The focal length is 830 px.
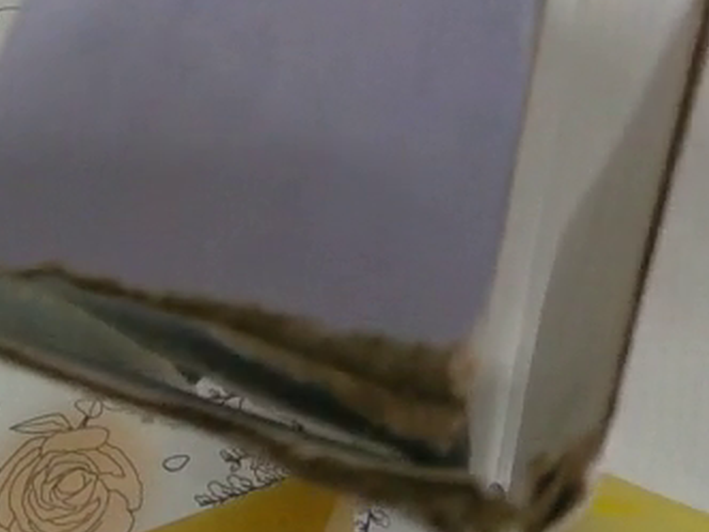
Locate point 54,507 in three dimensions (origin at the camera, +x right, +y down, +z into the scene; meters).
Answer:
(-0.054, 0.043, 0.157)

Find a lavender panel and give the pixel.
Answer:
[293, 9]

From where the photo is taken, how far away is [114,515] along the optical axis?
0.158 meters

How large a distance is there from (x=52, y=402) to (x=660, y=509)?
0.391 ft

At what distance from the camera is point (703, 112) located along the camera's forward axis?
0.634ft

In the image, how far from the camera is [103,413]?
6.39 inches

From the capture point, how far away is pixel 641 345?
0.177 meters

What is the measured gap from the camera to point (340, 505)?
0.087 meters

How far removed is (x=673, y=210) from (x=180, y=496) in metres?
0.122

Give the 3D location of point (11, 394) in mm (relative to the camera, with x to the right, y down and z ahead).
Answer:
(-63, 23, 161)

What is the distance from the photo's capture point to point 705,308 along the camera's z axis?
18.1 cm

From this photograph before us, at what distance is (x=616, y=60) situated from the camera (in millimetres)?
193

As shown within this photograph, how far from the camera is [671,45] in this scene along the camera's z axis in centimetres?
19.6
